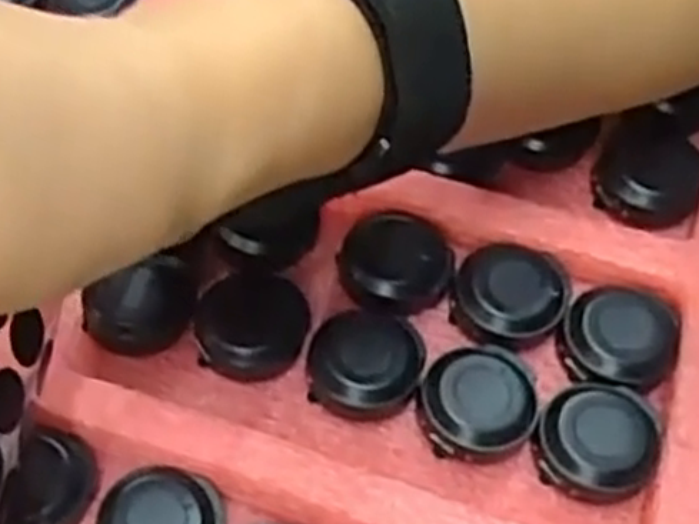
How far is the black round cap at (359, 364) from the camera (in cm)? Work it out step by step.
Edge pixels: (306, 363), (424, 363)
Actual size ≈ 3.1 cm
Size in the image = 424 - 306 = 118 px
Focal length ≈ 1050 px
Distance = focal length × actual size / size in the image = 1050 × 3.1 / 118 = 27.6 cm
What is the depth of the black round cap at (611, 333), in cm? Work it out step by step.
Edge pixels: (557, 339), (680, 339)
Actual size ≈ 3.2 cm
Size in the image = 680 - 557 = 123 px
Distance = focal length × actual size / size in the image = 1050 × 3.2 / 123 = 27.3 cm
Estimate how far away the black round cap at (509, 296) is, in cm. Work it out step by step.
Edge pixels: (451, 296), (569, 296)
Actual size ≈ 3.2 cm
Size in the image = 569 - 451 = 118 px
Distance = focal length × actual size / size in the image = 1050 × 3.2 / 118 = 28.5 cm
